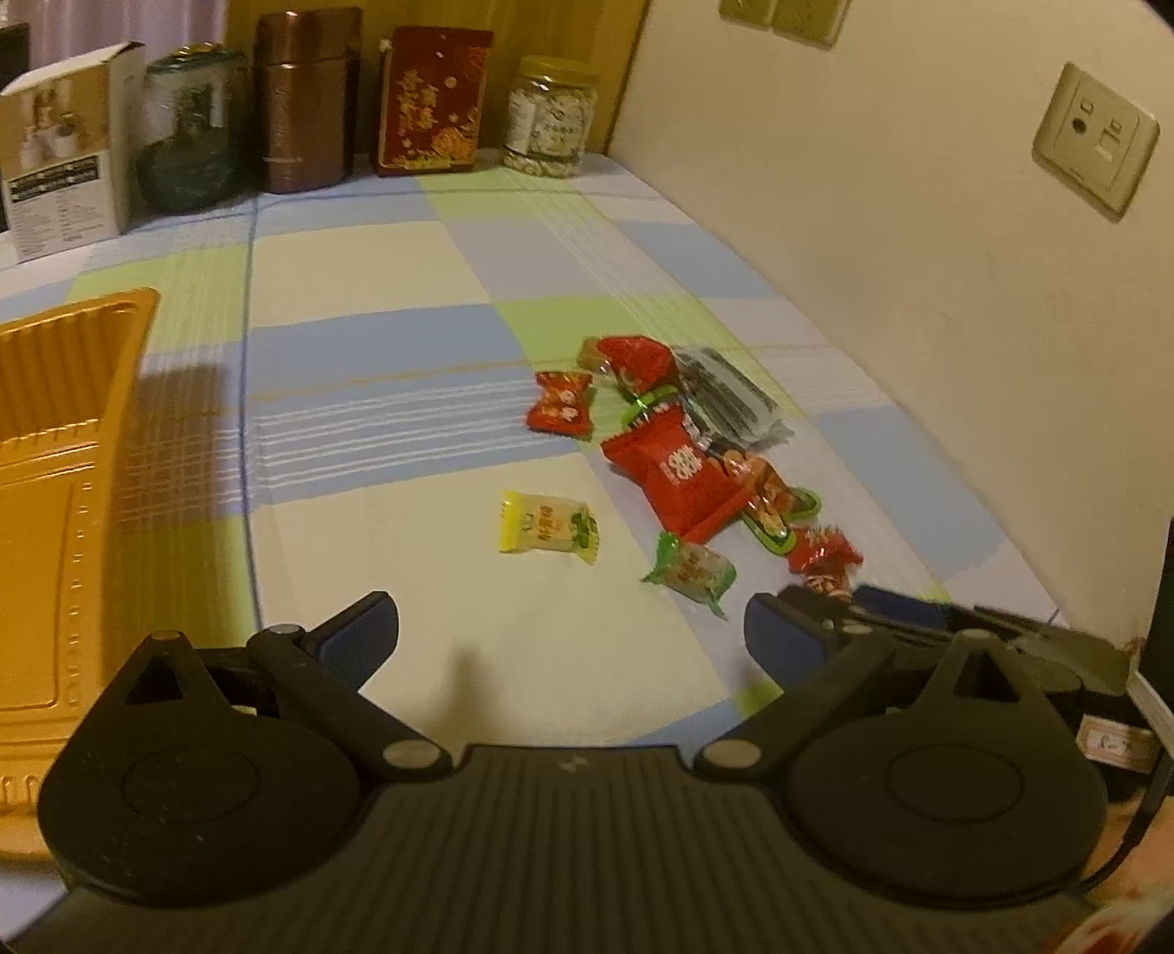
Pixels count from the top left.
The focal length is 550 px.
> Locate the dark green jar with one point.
[195, 125]
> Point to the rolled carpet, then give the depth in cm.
no rolled carpet in this image
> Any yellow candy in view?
yep
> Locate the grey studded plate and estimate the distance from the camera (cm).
not in this picture
